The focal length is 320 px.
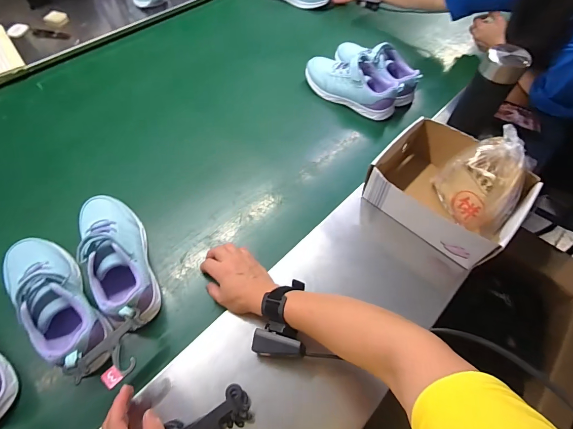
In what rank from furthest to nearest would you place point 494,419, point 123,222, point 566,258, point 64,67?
point 566,258, point 64,67, point 123,222, point 494,419

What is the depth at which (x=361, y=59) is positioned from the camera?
2.411 feet

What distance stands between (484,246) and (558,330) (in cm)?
51.7

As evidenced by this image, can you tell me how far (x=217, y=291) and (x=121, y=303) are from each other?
0.430ft

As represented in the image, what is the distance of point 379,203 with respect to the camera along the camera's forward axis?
0.59 m

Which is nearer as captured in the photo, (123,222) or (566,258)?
(123,222)

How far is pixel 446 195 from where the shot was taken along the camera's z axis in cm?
59.8

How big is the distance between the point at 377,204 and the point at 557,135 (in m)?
0.54

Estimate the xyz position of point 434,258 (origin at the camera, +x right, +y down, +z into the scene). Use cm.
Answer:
(26.2, 7.8, 57.2)

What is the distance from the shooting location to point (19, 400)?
44.7 centimetres

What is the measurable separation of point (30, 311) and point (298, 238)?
40.3 centimetres

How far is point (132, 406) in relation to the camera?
1.394 ft

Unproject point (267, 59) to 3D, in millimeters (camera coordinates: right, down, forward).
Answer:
(-55, -445, 925)

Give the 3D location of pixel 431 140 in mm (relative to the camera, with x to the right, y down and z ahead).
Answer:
(285, -145, 636)

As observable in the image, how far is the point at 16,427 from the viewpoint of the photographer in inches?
17.25

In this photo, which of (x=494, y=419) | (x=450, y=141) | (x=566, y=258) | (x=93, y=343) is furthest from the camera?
(x=566, y=258)

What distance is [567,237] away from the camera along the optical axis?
1414 mm

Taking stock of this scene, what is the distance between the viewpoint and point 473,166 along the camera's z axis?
20.49 inches

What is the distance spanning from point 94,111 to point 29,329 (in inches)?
20.97

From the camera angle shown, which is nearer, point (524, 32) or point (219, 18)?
point (524, 32)

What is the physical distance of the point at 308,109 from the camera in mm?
829

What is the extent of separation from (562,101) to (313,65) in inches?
21.79

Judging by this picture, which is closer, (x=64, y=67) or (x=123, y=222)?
(x=123, y=222)
